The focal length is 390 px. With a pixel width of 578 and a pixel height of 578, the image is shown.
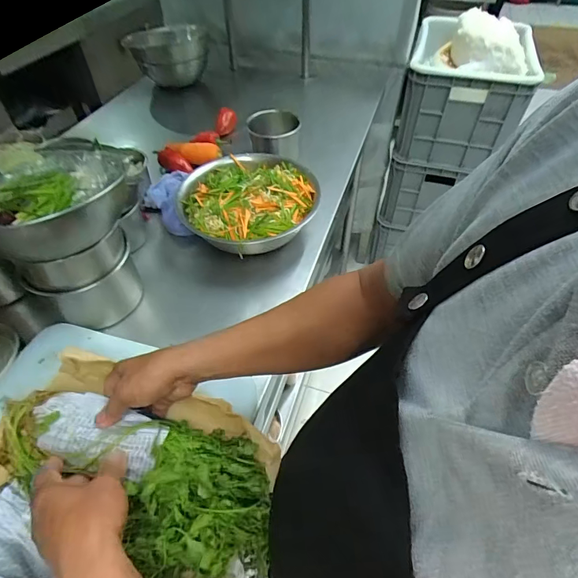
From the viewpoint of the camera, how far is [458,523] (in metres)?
0.150

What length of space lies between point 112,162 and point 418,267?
381 mm

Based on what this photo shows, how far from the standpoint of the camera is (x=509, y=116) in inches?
43.04

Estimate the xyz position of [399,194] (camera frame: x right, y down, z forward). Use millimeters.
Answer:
(396, -338, 1377)

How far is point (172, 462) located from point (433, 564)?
300mm

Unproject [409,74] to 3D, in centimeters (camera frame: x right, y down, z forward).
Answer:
(34.2, -60.9, 109.2)

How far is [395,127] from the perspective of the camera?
51.56 inches

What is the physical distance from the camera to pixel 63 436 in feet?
1.321

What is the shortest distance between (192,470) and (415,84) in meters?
1.153

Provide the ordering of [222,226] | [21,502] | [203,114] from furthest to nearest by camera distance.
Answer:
[203,114]
[222,226]
[21,502]

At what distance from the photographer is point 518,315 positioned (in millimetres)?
171

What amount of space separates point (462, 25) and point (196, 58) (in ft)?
2.544

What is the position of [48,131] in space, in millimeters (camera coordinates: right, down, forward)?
(-1114, -731, 1787)

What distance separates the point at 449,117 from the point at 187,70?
773mm

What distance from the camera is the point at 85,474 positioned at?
1.307ft

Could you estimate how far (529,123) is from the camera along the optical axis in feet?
0.751

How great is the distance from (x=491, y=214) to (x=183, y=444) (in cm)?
35.8

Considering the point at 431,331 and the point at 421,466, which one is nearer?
the point at 421,466

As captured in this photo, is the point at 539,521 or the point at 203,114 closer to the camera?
the point at 539,521

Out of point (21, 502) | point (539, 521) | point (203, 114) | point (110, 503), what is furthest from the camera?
point (203, 114)

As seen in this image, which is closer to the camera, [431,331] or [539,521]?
[539,521]

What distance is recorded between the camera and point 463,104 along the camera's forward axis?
3.624 feet

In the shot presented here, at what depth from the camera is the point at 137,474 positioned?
0.390 metres
